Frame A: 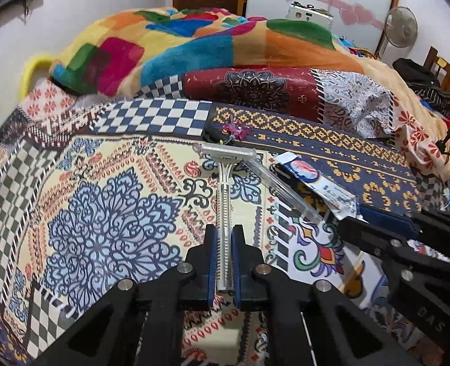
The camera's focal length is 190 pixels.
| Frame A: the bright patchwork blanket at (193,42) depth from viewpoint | 26 cm |
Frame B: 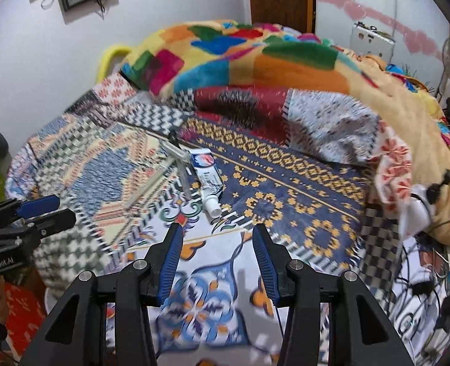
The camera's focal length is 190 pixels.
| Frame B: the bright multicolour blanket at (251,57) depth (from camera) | 31 cm |
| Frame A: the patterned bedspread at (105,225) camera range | 12 cm |
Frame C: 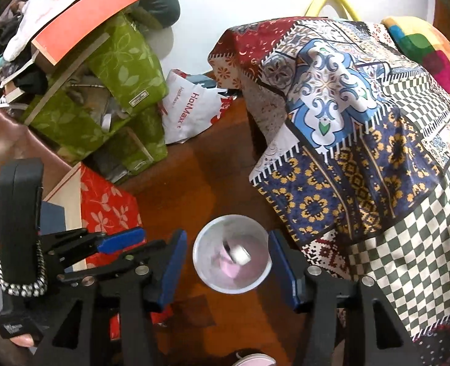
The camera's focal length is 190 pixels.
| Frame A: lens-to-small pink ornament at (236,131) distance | 18 cm |
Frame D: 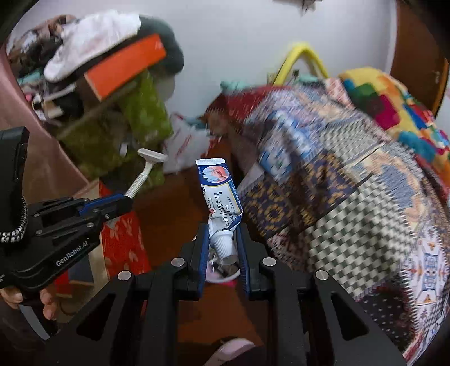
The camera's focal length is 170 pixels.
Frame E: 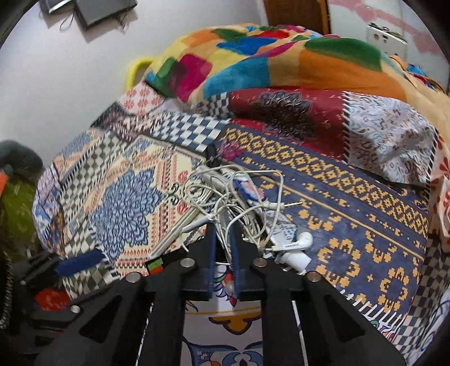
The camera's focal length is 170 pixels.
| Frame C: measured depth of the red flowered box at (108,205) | 53 cm |
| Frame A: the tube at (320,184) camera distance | 14 cm |
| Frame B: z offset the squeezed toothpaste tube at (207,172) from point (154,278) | 15 cm |
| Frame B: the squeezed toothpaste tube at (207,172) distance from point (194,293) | 13 cm |
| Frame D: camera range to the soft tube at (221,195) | 14 cm |
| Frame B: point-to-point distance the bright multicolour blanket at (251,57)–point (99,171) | 35 cm |
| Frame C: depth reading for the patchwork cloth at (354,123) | 17 cm |
